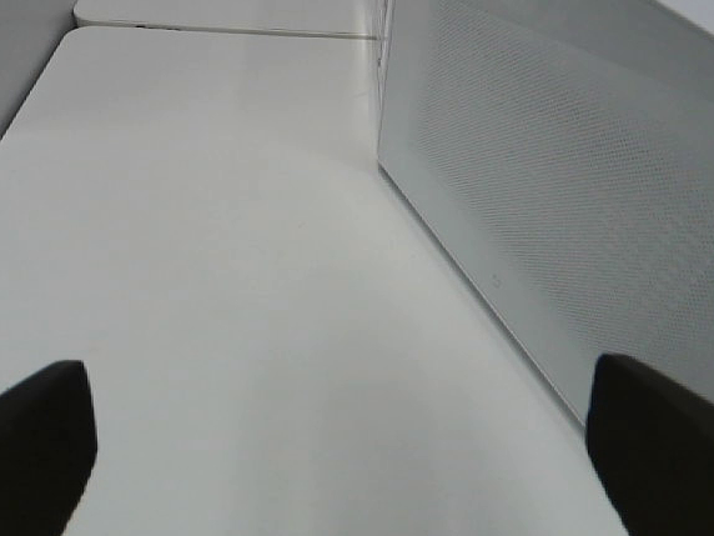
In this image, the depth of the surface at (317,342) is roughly 40.1 cm.
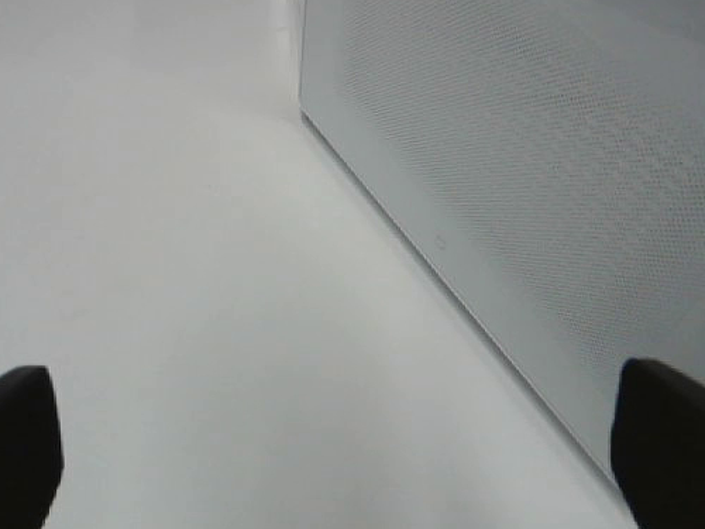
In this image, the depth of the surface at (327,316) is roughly 42.3 cm.
